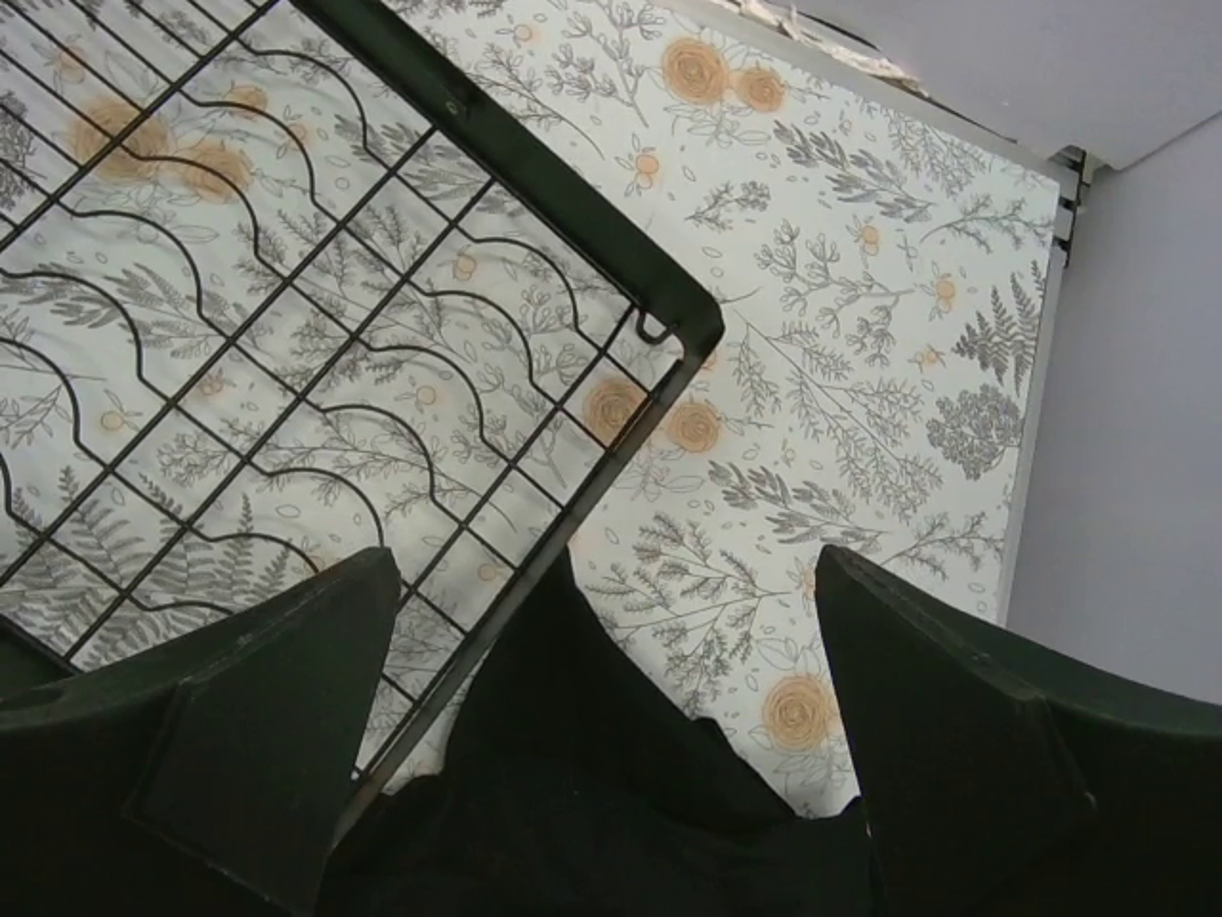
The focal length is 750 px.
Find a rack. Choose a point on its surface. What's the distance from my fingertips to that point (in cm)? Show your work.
Where the fingertips would meet: pixel (604, 563), depth ≈ 14.9 cm
Rack: pixel (319, 316), depth ≈ 35.1 cm
Ahead = object depth − fingertip depth = 35.1 − 14.9 = 20.2 cm
Right of the fingertips ≈ -13.6 cm
Down from the fingertips ≈ -9.0 cm
Distance = √(ahead² + right² + down²) = √(20.2² + (-13.6)² + (-9.0)²) = 26.0 cm
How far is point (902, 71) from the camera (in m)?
0.461
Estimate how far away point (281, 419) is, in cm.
33.9
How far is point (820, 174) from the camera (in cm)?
43.4
